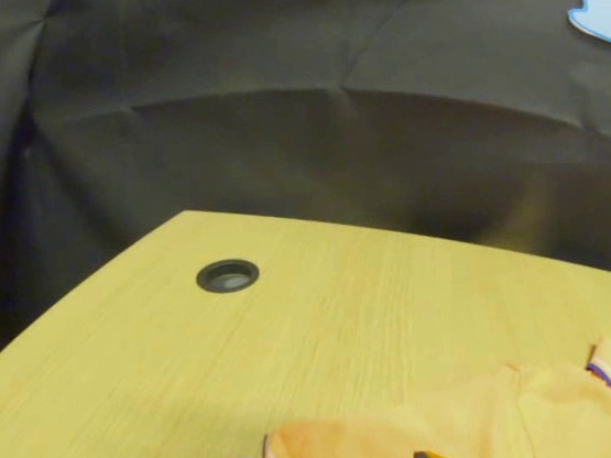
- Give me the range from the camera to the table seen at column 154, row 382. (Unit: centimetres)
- 17.6 cm from the camera.
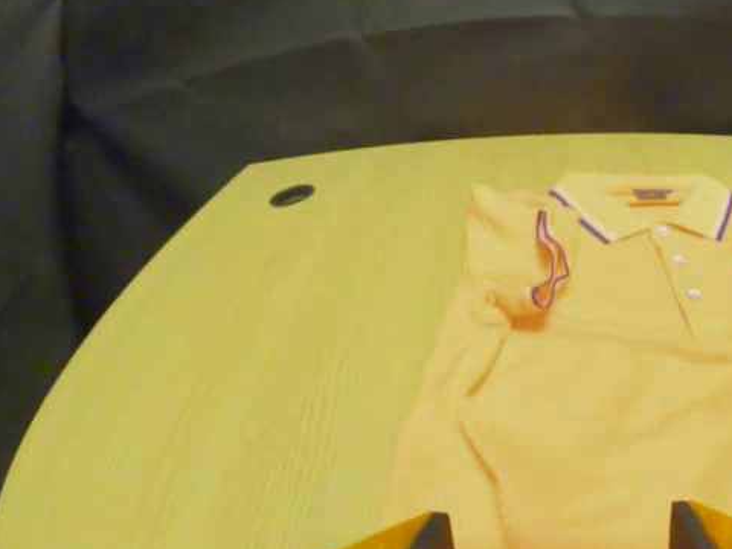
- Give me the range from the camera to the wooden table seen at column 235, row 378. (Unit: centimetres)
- 32.7 cm from the camera.
